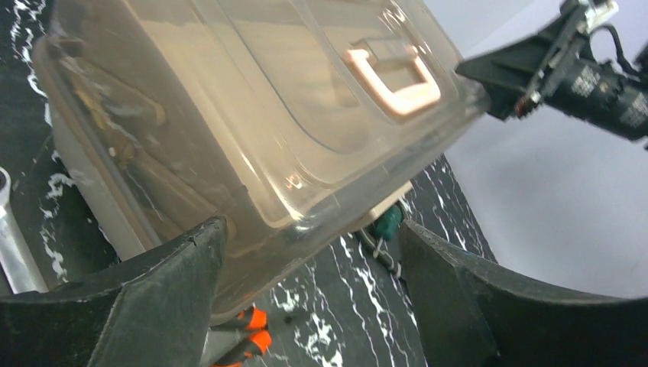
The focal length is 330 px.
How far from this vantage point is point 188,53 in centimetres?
15.2

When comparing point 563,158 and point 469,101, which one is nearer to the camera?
point 469,101

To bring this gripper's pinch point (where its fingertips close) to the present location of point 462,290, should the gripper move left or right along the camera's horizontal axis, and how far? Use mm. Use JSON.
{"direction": "right", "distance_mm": 40}

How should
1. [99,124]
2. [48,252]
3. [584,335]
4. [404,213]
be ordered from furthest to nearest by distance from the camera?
[404,213], [48,252], [99,124], [584,335]

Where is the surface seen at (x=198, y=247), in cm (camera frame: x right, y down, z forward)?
(-4.1, 2.1, 11.4)

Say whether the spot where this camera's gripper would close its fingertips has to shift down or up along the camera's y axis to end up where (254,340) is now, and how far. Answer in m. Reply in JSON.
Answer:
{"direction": "down", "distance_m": 0.122}

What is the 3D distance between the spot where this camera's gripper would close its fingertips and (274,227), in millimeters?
19

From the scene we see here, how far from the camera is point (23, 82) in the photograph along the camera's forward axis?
295 millimetres

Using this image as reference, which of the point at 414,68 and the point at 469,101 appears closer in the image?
the point at 414,68

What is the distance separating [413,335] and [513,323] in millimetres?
433

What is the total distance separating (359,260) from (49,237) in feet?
1.104

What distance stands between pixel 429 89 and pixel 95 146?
0.854 ft

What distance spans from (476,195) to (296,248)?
0.709 meters

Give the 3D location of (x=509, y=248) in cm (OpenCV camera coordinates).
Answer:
(41.9, 13.4, 71.8)

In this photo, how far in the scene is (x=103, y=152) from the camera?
18.8 cm

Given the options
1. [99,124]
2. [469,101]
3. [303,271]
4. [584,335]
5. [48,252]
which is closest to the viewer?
[584,335]

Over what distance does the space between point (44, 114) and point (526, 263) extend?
83.8 cm

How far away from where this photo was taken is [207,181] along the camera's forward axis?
0.151 meters

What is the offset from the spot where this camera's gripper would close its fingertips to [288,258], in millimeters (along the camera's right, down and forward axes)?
(-11, 14, -4)

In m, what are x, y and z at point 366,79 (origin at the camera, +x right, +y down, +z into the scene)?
(0.034, -0.077, 0.235)

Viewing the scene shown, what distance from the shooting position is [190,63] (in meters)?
0.150

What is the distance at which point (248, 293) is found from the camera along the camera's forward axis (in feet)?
0.534

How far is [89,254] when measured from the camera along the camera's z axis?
0.267 m

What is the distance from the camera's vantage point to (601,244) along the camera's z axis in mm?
613

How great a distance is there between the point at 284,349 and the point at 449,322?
0.277 m

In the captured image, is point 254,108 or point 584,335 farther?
point 254,108

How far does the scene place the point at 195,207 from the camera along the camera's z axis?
0.161 metres
